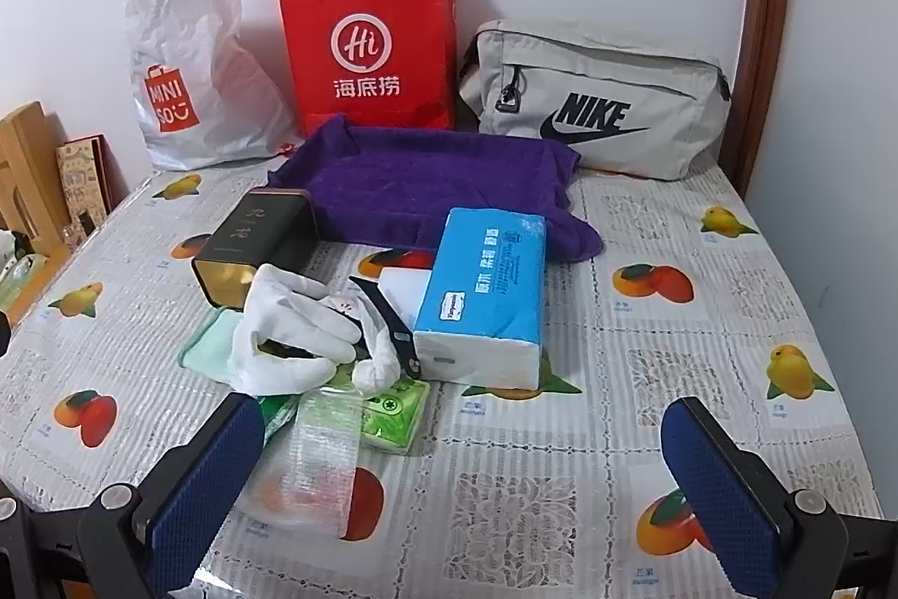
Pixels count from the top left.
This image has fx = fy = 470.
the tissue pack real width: 8.8 centimeters
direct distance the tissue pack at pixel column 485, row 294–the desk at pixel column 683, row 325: 19.2 centimeters
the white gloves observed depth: 29.6 centimeters
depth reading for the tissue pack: 33.9 centimeters
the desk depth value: 38.8 centimeters
